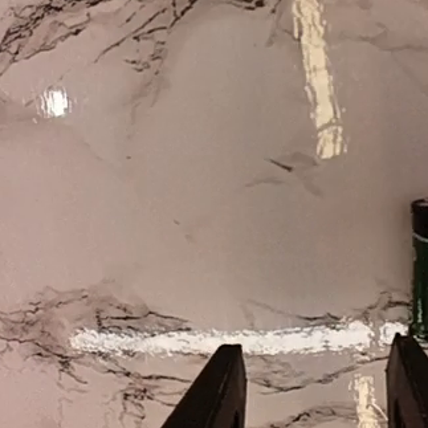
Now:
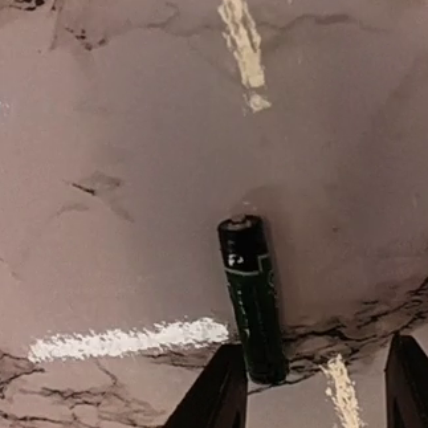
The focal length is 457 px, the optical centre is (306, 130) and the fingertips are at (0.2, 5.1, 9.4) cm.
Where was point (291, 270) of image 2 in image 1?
out of view
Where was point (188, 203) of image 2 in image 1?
[375, 185]
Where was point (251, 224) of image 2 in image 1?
out of view
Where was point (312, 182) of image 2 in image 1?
out of view
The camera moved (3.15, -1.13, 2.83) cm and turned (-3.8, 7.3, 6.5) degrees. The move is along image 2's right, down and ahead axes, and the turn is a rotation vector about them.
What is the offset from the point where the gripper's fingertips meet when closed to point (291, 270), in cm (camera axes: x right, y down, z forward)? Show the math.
In image 1: out of view, so can't triangulate
Estimated depth ~ 10.5 cm
Right of the camera = (x - centre x) * depth / focal length = (291 - 306) * 10.5 / 457 = -0.3 cm
Down from the camera = (y - centre y) * depth / focal length = (270 - 130) * 10.5 / 457 = 3.2 cm
From the fingertips = (right, down, depth) - fingertips = (-0.3, 3.2, 10.5) - (0.2, 5.1, 9.4) = (-0.5, -1.9, 1.1) cm
Between the fingers? no
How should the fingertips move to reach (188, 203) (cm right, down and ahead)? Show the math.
In image 1: (375, 185)
Lens distortion: small
Corrected for the turn = (375, 185) rotated by (3.8, -7.3, -6.5) degrees = (320, 149)
Parallax in x = 320 - 188 = 132 px
Pixels from centre = 320 - 306 = 14 px
Depth = (focal length * move right - pixels from centre * move ahead) / parallax = (457 * 3.15 - 14 * 2.83) / 132 = (1439.55 - 39.62) / 132 = 1399.93 / 132 = 10.6 cm
Right of the camera = (x - centre x) * depth / focal length = (188 - 306) * 10.6 / 457 = -2.7 cm
Down from the camera = (y - centre y) * depth / focal length = (203 - 130) * 10.6 / 457 = 1.7 cm
From the fingertips = (right, down, depth) - fingertips = (-2.7, 1.7, 10.6) - (0.2, 5.1, 9.4) = (-2.9, -3.4, 1.2) cm
Between the fingers? no
